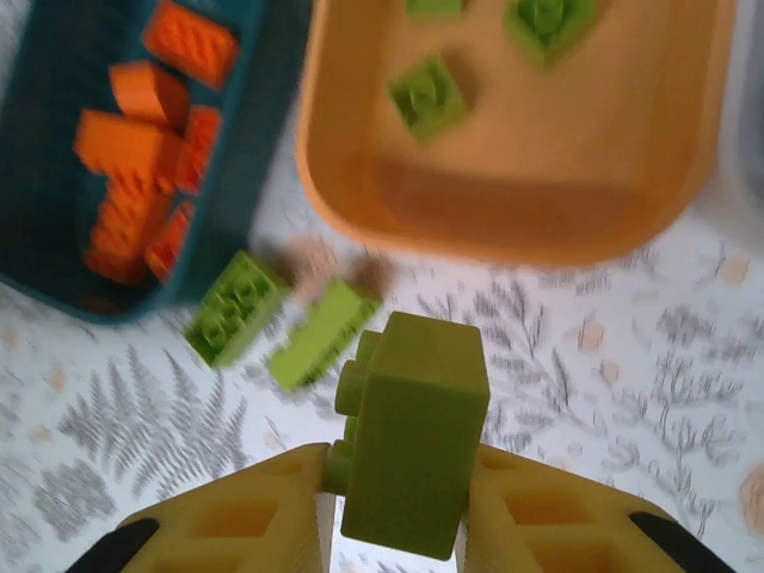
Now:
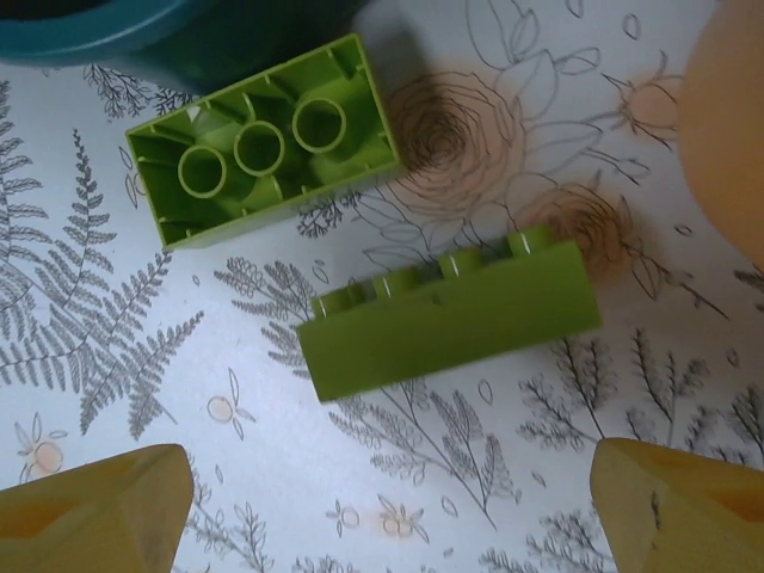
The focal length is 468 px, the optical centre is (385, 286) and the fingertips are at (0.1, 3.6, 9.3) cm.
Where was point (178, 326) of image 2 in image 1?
[235, 409]
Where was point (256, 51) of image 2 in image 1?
[212, 274]
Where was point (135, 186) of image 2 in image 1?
[197, 359]
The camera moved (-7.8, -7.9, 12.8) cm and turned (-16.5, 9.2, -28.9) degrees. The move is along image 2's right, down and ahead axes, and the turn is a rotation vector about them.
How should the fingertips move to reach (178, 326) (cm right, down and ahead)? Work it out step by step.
In image 1: (235, 409)
Lens distortion: small
Corrected for the turn = (235, 409) rotated by (16.5, -9.2, 28.9) degrees = (141, 169)
Shift in y = 169 - 326 = -157 px
Pixels from centre = 169 - 286 = -117 px
Depth = (focal length · move down - pixels from centre · move ahead) / shift = (468 · (-7.9) - (-117) · 12.8) / (-157) = (-3697.2 - (-1497.6)) / (-157) = -2199.6 / (-157) = 14.0 cm
Right of the camera = (x - centre x) · depth / focal length = (178 - 385) · 14.0 / 468 = -6.2 cm
Down from the camera = (y - centre y) · depth / focal length = (326 - 286) · 14.0 / 468 = 1.2 cm
Offset = (right, down, depth) - fingertips = (-6.2, 1.2, 14.0) - (0.1, 3.6, 9.3) = (-6.3, -2.4, 4.7) cm
If I closed now, would that point be between the fingertips? no
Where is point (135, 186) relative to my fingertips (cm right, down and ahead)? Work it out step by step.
In image 1: (197, 359)
Lens distortion: small
Corrected for the turn = (197, 359) rotated by (16.5, -9.2, 28.9) degrees = (121, 97)
Shift in y = 97 - 186 = -89 px
Pixels from centre = 97 - 286 = -189 px
Depth = (focal length · move down - pixels from centre · move ahead) / shift = (468 · (-7.9) - (-189) · 12.8) / (-89) = (-3697.2 - (-2419.2)) / (-89) = -1278 / (-89) = 14.4 cm
Right of the camera = (x - centre x) · depth / focal length = (135 - 385) · 14.4 / 468 = -7.7 cm
Down from the camera = (y - centre y) · depth / focal length = (186 - 286) · 14.4 / 468 = -3.1 cm
Offset = (right, down, depth) - fingertips = (-7.7, -3.1, 14.4) - (0.1, 3.6, 9.3) = (-7.8, -6.7, 5.1) cm
If I closed now, would that point be between the fingertips? no
